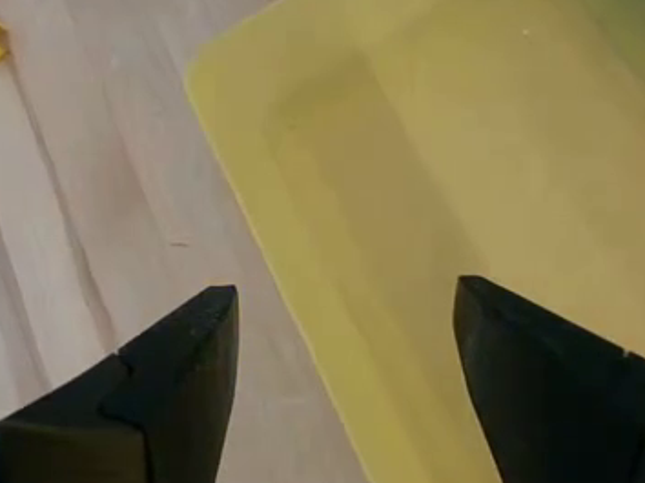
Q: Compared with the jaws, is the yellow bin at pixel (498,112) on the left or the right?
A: Right.
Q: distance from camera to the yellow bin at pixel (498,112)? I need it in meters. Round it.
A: 0.28 m.
